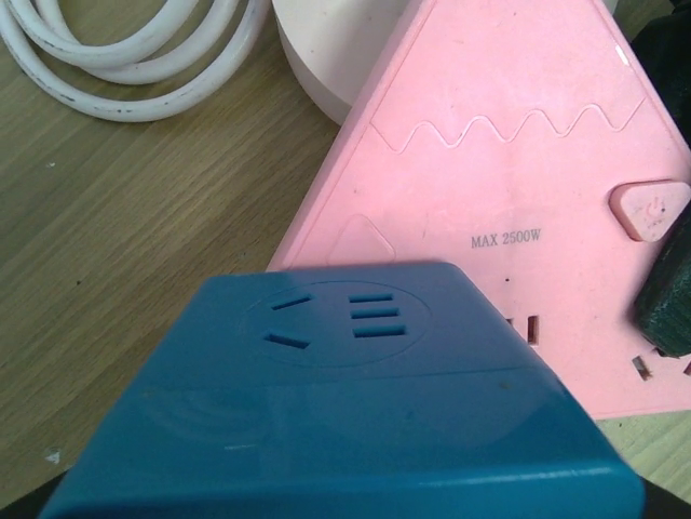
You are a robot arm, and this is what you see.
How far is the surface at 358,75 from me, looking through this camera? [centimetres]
12.0 centimetres
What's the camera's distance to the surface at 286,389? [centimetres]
5.3 centimetres
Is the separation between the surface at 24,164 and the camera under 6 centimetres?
No
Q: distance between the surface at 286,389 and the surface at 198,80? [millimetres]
130 millimetres
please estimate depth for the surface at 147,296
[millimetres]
149 millimetres
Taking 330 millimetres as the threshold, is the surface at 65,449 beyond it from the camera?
No
